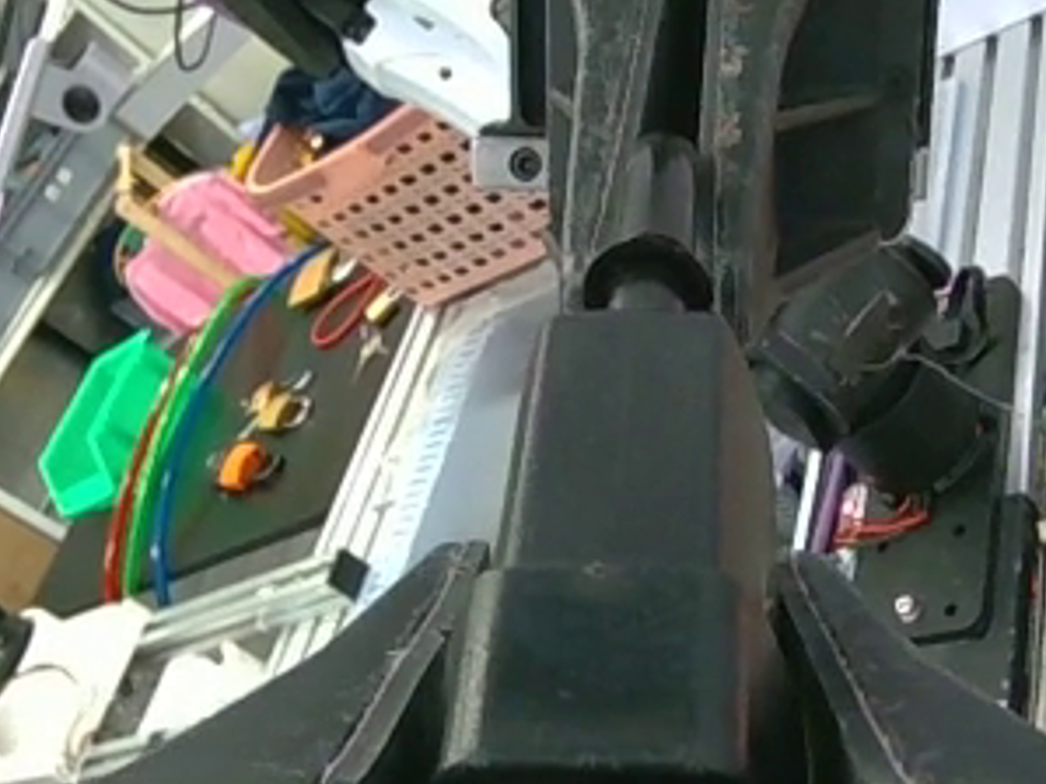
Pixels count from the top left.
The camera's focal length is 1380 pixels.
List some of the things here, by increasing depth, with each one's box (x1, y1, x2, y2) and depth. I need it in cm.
- green plastic bin: [38, 336, 175, 518], 142.0 cm
- pink cloth: [122, 172, 290, 336], 348.9 cm

